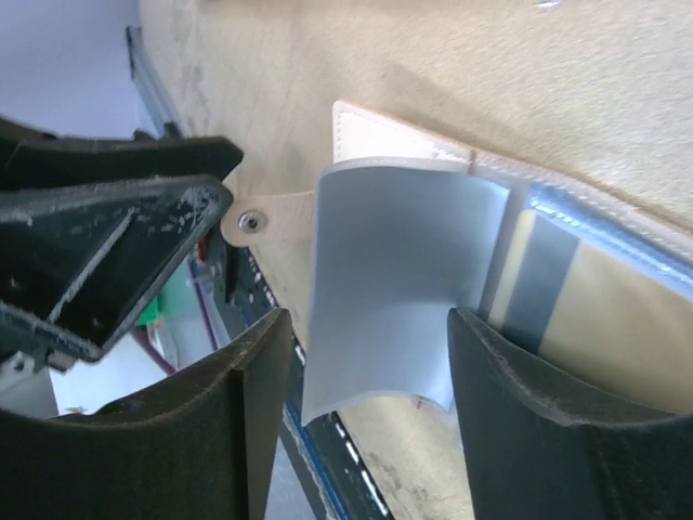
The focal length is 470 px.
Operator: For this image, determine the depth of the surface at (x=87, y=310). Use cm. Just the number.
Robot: 18.5
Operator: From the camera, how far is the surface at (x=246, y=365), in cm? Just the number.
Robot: 9.6
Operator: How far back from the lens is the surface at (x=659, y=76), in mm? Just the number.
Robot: 91
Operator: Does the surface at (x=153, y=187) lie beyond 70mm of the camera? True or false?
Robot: true
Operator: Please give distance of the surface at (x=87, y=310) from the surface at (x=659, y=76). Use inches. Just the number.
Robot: 7.7
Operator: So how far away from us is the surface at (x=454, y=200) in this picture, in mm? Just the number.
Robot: 132
